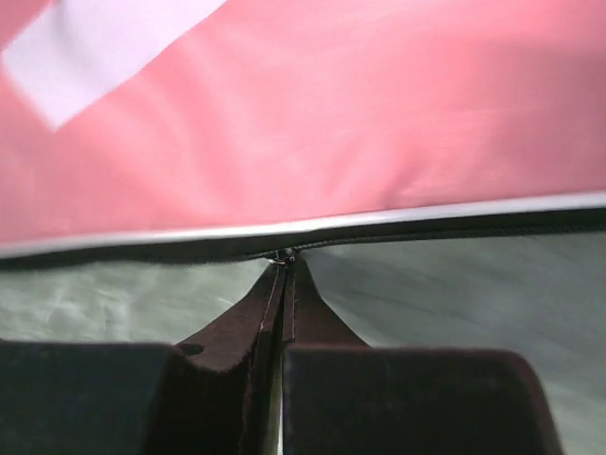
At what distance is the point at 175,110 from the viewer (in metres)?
0.146

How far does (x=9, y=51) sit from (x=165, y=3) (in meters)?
0.079

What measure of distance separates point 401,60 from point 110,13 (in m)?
0.101

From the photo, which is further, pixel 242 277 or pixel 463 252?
pixel 242 277

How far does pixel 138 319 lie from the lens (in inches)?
7.81

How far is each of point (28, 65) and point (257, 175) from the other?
107mm

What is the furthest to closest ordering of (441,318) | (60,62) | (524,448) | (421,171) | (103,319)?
(103,319) → (60,62) → (441,318) → (421,171) → (524,448)

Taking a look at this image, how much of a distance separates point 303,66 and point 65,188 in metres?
0.112

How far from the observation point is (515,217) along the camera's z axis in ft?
0.374

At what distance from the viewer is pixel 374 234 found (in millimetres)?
131

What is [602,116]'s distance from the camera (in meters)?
0.100

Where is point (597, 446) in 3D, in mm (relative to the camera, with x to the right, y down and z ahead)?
(94, 70, 139)

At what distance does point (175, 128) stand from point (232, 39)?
37 millimetres

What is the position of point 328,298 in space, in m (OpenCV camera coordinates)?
(0.009, 0.025, 0.153)

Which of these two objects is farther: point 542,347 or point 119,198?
point 119,198

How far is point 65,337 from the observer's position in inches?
8.98

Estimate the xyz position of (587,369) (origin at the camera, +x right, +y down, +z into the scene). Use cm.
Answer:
(8.5, 4.2, 12.9)

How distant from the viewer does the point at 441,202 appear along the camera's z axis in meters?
0.119

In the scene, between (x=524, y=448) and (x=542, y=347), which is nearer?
(x=524, y=448)

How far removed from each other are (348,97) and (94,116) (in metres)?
0.099

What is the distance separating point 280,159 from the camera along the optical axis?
135 millimetres

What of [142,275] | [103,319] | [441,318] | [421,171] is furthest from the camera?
[103,319]

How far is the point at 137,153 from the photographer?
15.6cm
